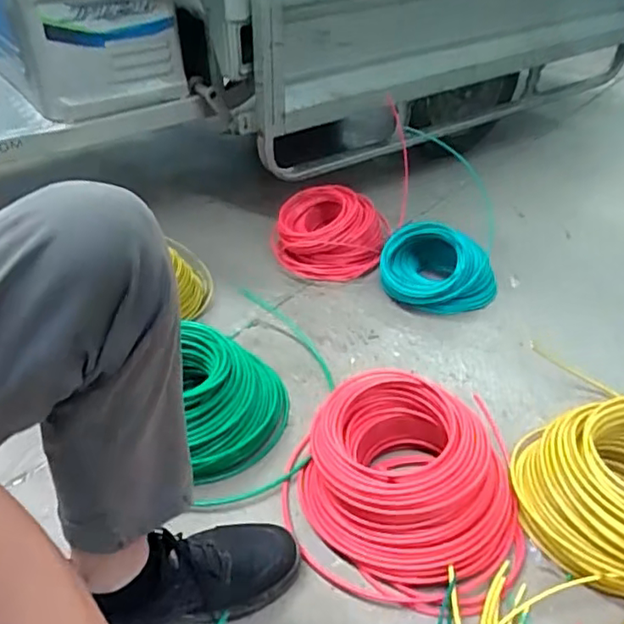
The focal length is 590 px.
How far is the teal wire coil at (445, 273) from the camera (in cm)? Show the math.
Opposite edges: (379, 272), (494, 272)
True size: about 21.9 cm
Size in the image = 494 - 379 = 115 px
Distance = focal length * true size / size in the image = 590 * 21.9 / 115 = 112.4 cm
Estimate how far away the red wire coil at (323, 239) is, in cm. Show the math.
Opposite edges: (273, 232), (389, 232)
True size: about 24.5 cm
Size in the image = 389 - 273 = 116 px
Distance = focal length * true size / size in the image = 590 * 24.5 / 116 = 124.6 cm
